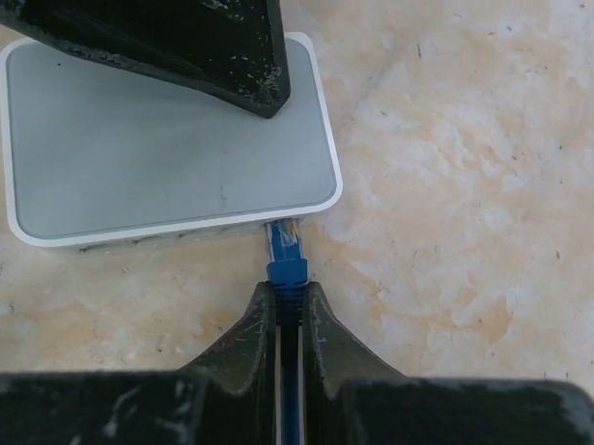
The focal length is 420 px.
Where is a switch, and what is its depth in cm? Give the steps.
Pixel: (166, 145)
Endpoints: (2, 148), (329, 126)
Apparent span = √((329 − 2)² + (148 − 126)²) = 328 px
Physical span ≈ 10.2 cm
Distance from the camera = focal length × physical span / apparent span = 420 × 10.2 / 328 = 13.1 cm
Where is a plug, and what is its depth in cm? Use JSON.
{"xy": [287, 253], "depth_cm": 14.3}
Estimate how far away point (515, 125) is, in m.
0.197
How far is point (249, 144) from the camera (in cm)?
14.0
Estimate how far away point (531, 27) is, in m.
0.214
